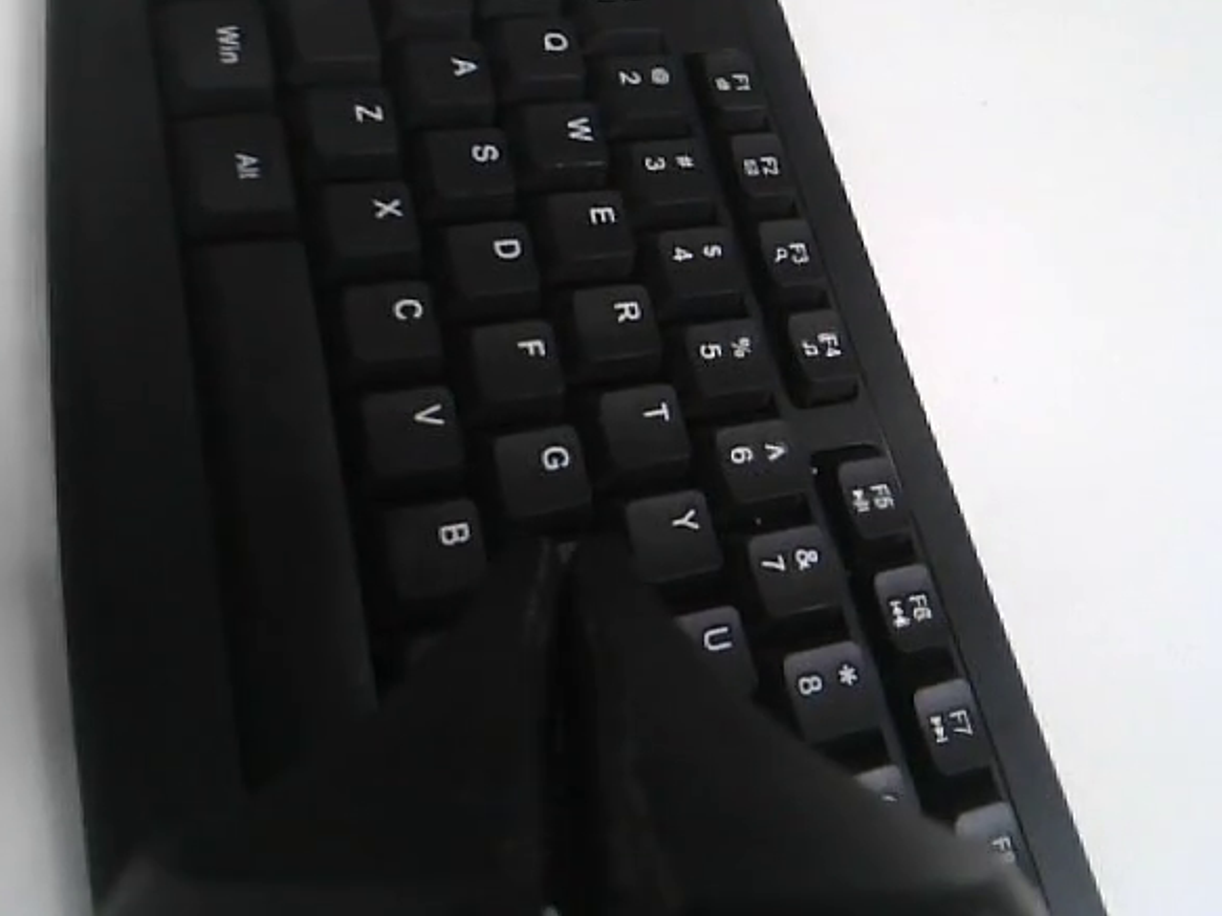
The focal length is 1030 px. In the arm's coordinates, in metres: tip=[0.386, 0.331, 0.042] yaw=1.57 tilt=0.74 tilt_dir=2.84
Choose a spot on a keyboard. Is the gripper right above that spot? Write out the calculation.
Keyboard: at (455, 248)
Where the gripper would land: (489, 681)
Offset right in the image ≈ -0.008 m
Offset up in the image ≈ 0.071 m
Image right, in the arm's axes = (cos(yaw), sin(yaw)) = (cos(1.57), sin(1.57)) = (0.001, 1.000)
Image up, in the arm's axes = (-sin(yaw), cos(yaw)) = (-1.000, 0.001)
Move = offset right × image right + offset up × image up = -0.008 × (0.001, 1.000) + 0.071 × (-1.000, 0.001) = (-0.071, -0.008) m
New position = tip + move = (0.386, 0.331) + (-0.071, -0.008) = (0.315, 0.323) m
Length of the move = √((-0.071)² + (-0.008)²) = 0.071 m
Lined up (within 0.02 m)? 0.071 ≥ 0.02, so no
